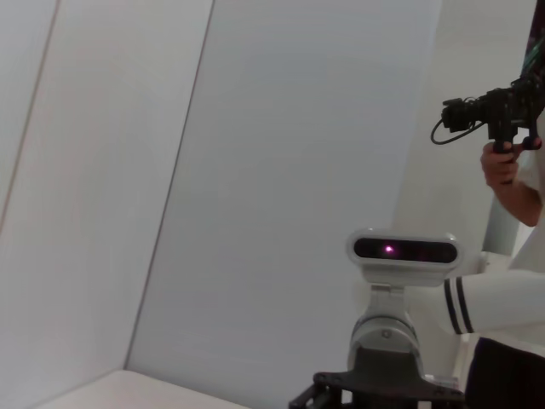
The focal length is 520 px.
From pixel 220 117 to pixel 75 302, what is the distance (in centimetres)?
37.8

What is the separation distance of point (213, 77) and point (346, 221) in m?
0.333

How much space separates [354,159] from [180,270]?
1.110ft

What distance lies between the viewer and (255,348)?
2.724 feet

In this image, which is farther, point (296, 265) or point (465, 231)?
point (465, 231)

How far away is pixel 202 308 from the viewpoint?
84.8cm

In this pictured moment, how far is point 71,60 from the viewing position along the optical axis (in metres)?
0.573

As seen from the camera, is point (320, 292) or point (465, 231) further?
point (465, 231)

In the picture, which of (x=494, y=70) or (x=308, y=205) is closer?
(x=308, y=205)

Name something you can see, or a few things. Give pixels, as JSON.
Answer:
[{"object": "person", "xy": [512, 171]}]

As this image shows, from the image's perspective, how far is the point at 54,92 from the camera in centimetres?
55.4

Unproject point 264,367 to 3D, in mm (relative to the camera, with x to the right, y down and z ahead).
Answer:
(-4, 254, 826)

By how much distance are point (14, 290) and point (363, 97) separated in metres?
0.583

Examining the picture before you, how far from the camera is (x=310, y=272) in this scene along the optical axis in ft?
2.707

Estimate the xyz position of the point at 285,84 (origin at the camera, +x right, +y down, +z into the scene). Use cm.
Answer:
(3.2, -20.5, 86.9)

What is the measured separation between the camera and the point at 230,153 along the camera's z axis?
0.862 meters

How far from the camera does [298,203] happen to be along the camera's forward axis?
83.9 centimetres

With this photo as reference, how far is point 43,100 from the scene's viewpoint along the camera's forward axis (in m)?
0.541
